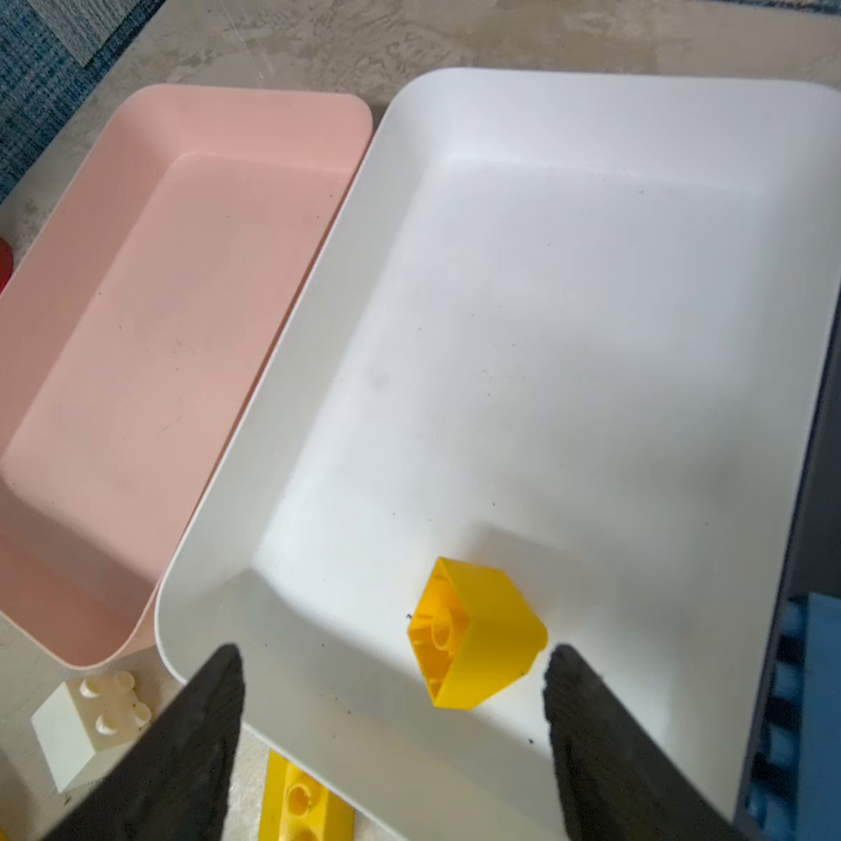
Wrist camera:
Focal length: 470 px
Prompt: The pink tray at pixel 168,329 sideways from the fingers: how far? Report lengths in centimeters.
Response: 13 cm to the left

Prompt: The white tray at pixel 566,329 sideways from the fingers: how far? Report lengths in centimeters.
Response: 8 cm to the right

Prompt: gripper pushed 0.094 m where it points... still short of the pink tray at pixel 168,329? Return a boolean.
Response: true

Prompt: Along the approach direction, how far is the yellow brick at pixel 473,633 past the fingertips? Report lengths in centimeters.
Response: about 4 cm

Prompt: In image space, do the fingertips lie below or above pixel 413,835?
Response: above

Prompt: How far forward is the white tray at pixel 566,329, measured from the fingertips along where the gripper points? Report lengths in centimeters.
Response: about 14 cm

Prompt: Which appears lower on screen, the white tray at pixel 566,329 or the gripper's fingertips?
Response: the gripper's fingertips

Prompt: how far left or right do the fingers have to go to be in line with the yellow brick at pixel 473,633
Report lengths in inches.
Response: 1 in to the right

